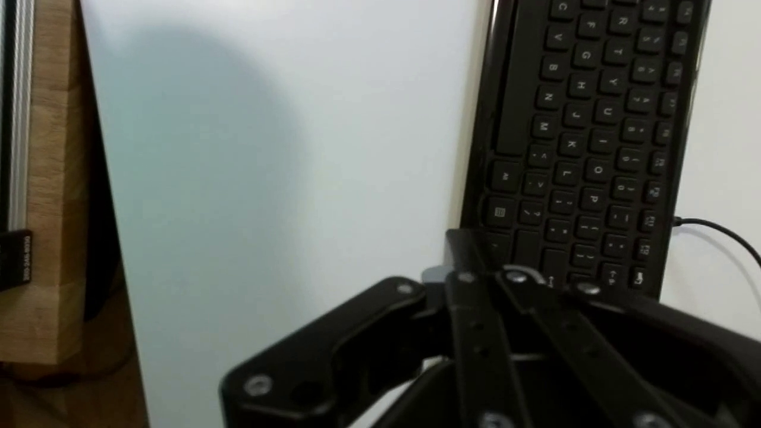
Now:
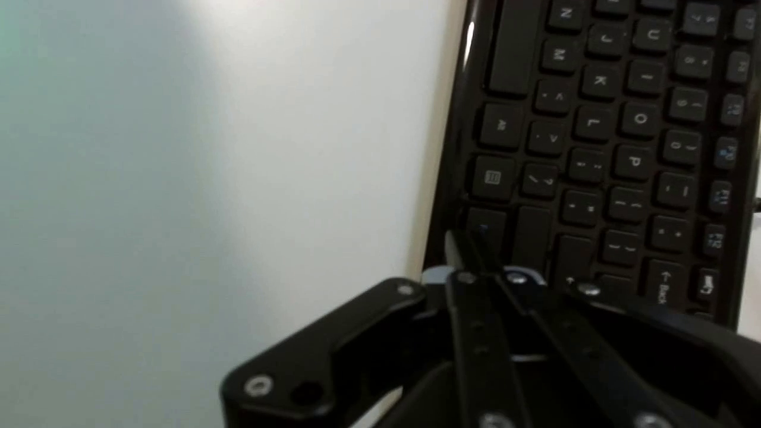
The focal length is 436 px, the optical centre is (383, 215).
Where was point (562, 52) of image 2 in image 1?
[546, 125]
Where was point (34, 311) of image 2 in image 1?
[191, 312]
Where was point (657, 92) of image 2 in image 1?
[610, 151]
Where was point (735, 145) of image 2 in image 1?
[660, 186]
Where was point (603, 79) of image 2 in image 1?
[573, 143]
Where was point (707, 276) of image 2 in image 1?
[639, 272]
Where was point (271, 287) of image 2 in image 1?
[350, 288]
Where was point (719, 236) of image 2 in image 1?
[647, 247]
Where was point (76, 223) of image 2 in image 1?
[214, 251]
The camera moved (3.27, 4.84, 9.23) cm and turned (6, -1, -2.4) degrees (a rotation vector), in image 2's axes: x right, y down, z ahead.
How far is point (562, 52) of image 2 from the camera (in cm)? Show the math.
Same point in image 1: (546, 125)
Lens distortion: small
Without the rotation = (546, 125) rotated by (-6, 1, 2.4) degrees = (555, 178)
Disparity in y = 178 - 52 = 126 px
Pixels from centre = 178 - 215 = -37 px
Depth = (focal length * move down - pixels from centre * move ahead) / disparity = (436 * 4.84 - (-37) * 9.23) / 126 = (2110.24 - (-341.51)) / 126 = 2451.75 / 126 = 19.5 cm
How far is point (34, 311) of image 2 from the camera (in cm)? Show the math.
Same point in image 1: (191, 312)
Lens distortion: small
Without the rotation = (191, 312) rotated by (-6, 1, 2.4) degrees = (190, 352)
Disparity in x = 190 - 34 = 156 px
Pixels from centre = 190 - 383 = -193 px
Depth = (focal length * move right - pixels from centre * move ahead) / disparity = (436 * 3.27 - (-193) * 9.23) / 156 = (1425.72 - (-1781.39)) / 156 = 3207.11 / 156 = 20.6 cm
